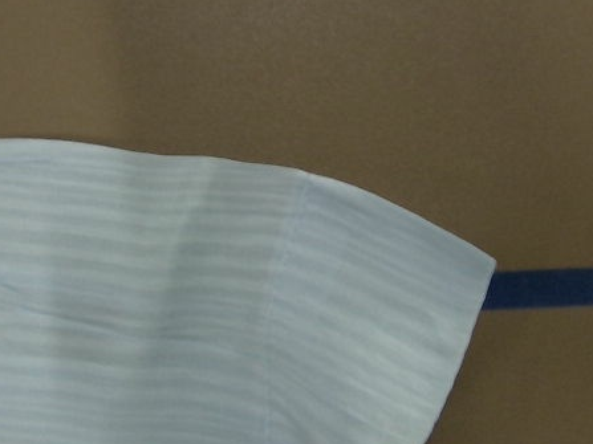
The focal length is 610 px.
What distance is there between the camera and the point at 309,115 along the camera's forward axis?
164 millimetres

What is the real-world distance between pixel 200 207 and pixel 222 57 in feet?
0.134

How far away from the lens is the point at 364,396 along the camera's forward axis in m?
0.161

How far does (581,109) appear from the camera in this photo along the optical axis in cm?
16.4

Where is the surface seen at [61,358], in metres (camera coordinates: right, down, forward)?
(-0.062, 0.036, 0.162)

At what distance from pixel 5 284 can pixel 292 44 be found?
0.326ft

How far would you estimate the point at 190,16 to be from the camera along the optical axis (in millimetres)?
163

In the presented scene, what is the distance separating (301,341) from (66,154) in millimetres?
80

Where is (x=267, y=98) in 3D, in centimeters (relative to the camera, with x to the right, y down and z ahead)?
(-0.8, -3.3, 16.4)

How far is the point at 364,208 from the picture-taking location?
0.530 ft

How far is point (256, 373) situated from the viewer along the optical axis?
161mm

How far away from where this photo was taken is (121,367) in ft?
0.531

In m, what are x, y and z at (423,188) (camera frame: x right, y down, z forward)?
(0.034, -0.009, 0.164)

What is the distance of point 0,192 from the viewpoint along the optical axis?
16.3 centimetres

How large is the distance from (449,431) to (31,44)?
0.153 m

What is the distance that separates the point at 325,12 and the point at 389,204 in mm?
54

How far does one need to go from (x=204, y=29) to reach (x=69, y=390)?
0.103m

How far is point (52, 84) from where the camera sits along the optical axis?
0.164 m
